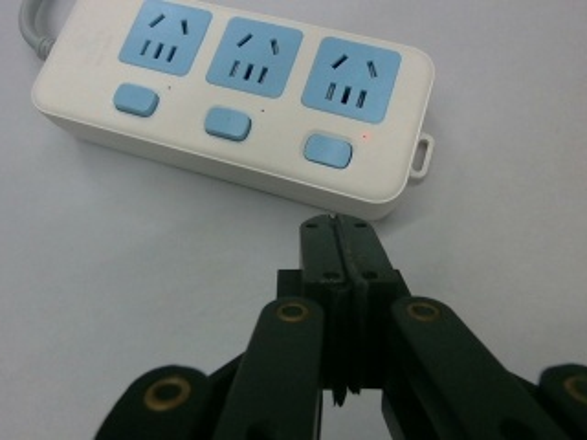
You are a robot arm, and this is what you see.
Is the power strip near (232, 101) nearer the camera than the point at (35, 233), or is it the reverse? power strip near (232, 101)
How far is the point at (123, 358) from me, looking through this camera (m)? 0.172
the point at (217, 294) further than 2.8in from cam yes
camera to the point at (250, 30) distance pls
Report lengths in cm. 17.3
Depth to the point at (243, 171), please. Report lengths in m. 0.163
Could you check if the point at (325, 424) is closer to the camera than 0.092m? no
